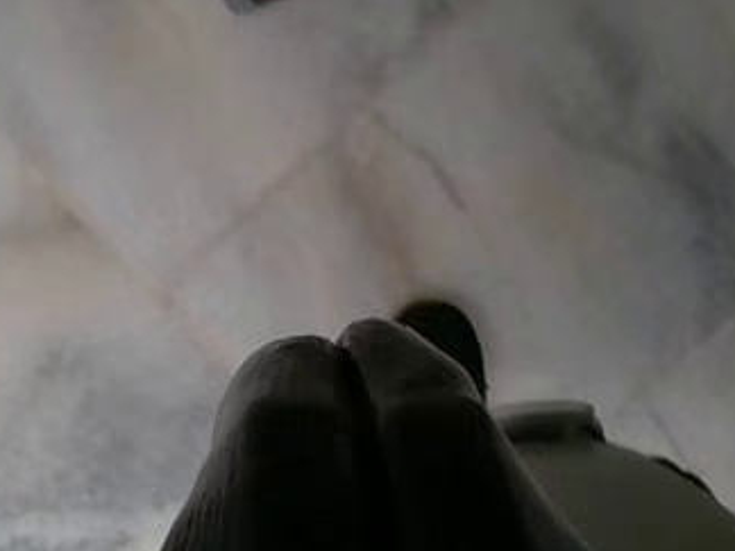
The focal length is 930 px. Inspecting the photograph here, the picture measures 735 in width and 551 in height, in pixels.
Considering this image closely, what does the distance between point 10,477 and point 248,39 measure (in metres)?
0.351

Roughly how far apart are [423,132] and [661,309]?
202 mm

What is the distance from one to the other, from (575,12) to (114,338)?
39.2cm

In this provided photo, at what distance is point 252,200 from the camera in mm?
640

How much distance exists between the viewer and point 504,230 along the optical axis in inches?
25.46

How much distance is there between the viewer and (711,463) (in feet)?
2.106

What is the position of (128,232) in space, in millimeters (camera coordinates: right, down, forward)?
(-168, -30, 634)

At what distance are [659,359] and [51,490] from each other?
0.429 metres

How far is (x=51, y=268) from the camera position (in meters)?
0.630

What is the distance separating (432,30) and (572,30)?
0.317ft

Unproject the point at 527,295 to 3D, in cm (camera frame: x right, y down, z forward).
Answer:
(10.8, 1.4, 64.4)

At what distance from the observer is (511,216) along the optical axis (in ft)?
2.124

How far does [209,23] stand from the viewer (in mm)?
645

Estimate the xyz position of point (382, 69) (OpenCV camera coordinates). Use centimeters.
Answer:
(0.9, -14.3, 64.9)

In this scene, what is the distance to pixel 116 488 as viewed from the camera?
2.046 ft

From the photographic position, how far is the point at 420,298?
64.1 centimetres

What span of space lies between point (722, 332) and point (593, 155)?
0.148 metres

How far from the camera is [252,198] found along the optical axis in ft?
2.099
